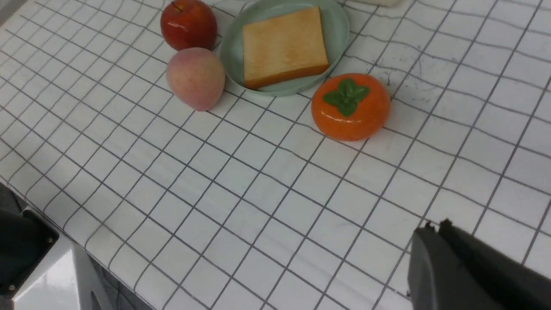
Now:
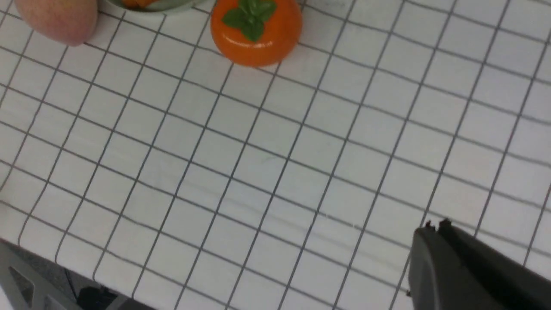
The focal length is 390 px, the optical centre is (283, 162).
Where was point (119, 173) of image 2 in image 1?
[209, 217]
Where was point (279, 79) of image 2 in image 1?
[363, 155]
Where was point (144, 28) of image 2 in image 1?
[256, 105]
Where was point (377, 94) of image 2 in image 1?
[457, 179]
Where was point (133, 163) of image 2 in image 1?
[222, 210]
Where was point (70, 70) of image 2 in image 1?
[190, 130]
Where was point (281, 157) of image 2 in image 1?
[356, 225]
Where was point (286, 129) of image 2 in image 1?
[364, 200]
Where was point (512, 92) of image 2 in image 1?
out of view
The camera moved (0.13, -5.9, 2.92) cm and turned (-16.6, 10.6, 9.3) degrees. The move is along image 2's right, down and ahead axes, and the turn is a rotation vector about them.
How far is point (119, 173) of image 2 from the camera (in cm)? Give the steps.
In image 1: (209, 217)
Lens distortion: small
Corrected for the turn = (209, 217) rotated by (16.6, -10.6, -9.3) degrees = (132, 121)
Disparity in y = 121 - 173 = -52 px
Pixels from centre = 121 - 162 = -41 px
Depth = (focal length * move down - pixels from centre * move ahead) / disparity = (390 * (-5.9) - (-41) * 2.92) / (-52) = (-2301 - (-119.72)) / (-52) = -2181.28 / (-52) = 41.9 cm
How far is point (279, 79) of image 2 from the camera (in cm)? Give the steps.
In image 1: (363, 155)
Lens distortion: small
Corrected for the turn = (363, 155) rotated by (16.6, -10.6, -9.3) degrees = (280, 32)
Disparity in y = 32 - 79 = -47 px
Pixels from centre = 32 - 162 = -130 px
Depth = (focal length * move down - pixels from centre * move ahead) / disparity = (390 * (-5.9) - (-130) * 2.92) / (-47) = (-2301 - (-379.6)) / (-47) = -1921.4 / (-47) = 40.9 cm
